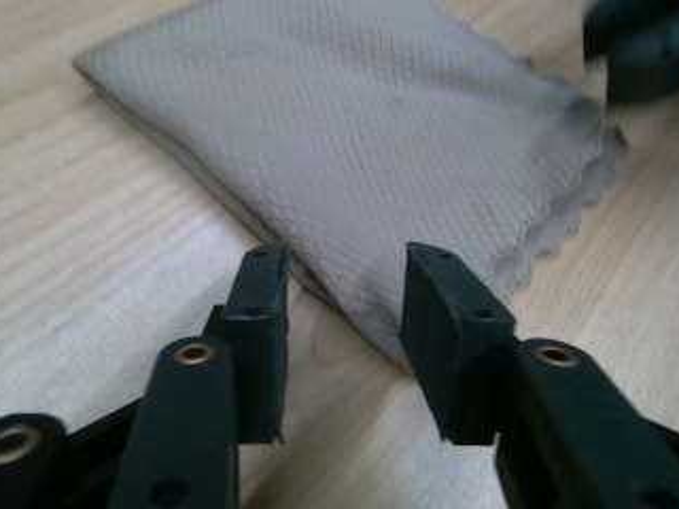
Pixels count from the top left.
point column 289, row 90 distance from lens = 0.146 metres
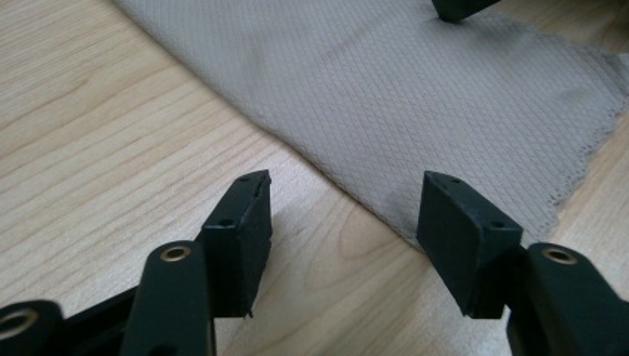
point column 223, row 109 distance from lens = 0.134 metres
